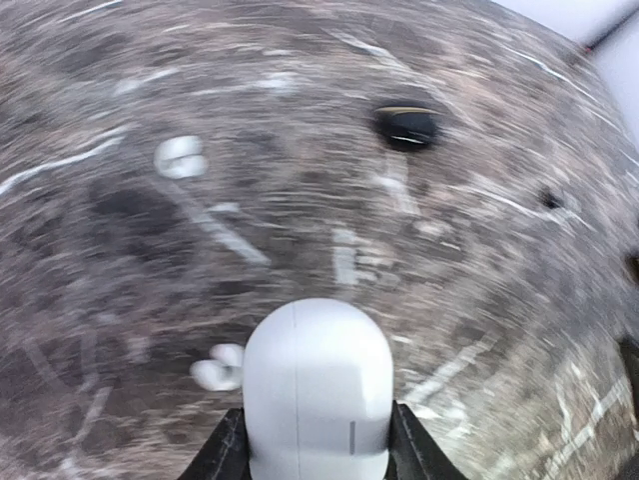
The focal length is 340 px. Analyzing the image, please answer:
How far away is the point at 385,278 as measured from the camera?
22.1cm

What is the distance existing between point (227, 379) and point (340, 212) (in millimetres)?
127

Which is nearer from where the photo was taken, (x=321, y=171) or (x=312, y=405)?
(x=312, y=405)

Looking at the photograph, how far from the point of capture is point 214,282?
194 mm

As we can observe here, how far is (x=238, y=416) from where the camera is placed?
8.3cm

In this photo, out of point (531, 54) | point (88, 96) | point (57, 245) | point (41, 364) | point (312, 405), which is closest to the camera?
point (312, 405)

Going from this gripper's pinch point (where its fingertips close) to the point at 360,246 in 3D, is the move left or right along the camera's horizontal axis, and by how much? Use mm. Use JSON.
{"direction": "right", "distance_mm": 30}

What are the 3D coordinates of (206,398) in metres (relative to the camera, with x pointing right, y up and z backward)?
(-0.060, -0.089, -0.174)

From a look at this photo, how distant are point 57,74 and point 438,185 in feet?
1.062

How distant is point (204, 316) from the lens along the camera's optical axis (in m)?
0.187

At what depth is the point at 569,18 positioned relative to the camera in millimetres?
460

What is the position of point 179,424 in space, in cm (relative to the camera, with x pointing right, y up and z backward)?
(-7.5, -10.4, -16.6)

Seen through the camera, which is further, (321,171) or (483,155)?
(483,155)

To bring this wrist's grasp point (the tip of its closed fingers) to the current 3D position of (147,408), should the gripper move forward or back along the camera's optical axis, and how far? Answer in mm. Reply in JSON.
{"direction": "forward", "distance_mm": 71}

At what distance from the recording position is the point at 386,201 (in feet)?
0.780

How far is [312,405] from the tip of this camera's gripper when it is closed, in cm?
2.5

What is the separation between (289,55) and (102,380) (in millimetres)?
272

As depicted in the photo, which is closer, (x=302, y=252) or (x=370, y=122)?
(x=302, y=252)

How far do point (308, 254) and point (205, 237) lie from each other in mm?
64

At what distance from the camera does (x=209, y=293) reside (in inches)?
7.54

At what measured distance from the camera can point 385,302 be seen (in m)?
0.217

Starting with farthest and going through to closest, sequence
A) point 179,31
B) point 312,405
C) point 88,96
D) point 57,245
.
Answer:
point 179,31, point 88,96, point 57,245, point 312,405

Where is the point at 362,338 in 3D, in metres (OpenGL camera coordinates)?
(0.012, -0.023, -0.079)

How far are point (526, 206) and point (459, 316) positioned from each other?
0.139m

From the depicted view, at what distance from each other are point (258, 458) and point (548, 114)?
46.4cm

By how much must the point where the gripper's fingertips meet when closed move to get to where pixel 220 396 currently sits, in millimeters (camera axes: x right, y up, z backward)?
(-54, -34, -84)

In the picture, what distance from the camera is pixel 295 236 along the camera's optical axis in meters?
0.214
